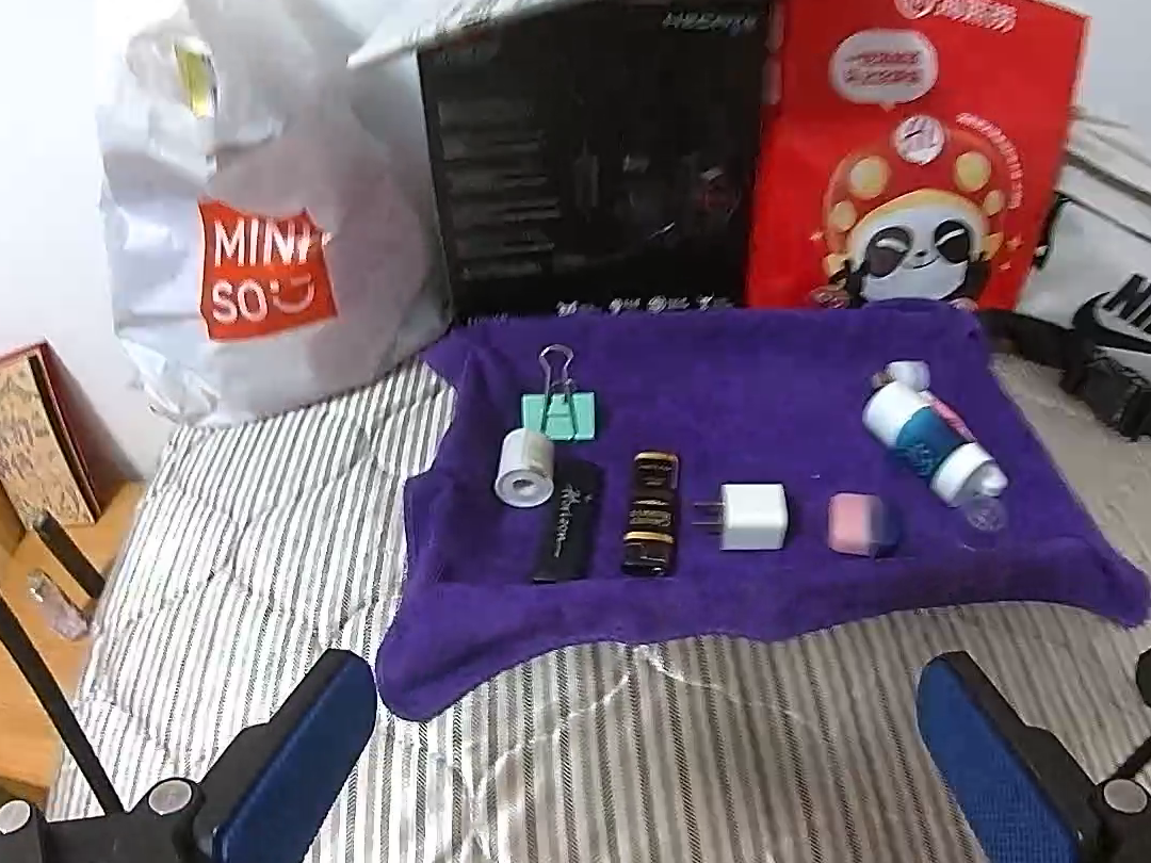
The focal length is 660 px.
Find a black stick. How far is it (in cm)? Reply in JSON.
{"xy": [565, 533], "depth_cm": 31.6}
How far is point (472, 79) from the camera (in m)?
0.322
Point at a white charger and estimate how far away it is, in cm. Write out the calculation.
Location: (752, 516)
Edges: (741, 484), (741, 551)
Size in the image = 551 − 484 = 67 px
Real size ≈ 3.3 cm
Distance = focal length × real size / size in the image = 660 × 3.3 / 67 = 32.5 cm
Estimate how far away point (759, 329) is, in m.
0.415
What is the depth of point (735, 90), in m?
0.348
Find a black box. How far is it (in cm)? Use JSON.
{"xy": [594, 155], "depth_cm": 37.0}
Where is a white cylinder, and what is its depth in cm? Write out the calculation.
Location: (524, 466)
Edges: (518, 508), (535, 430)
Size in the image = √((535 − 518)² + (508 − 430)²) = 80 px
Real size ≈ 4.2 cm
Distance = focal length × real size / size in the image = 660 × 4.2 / 80 = 34.6 cm
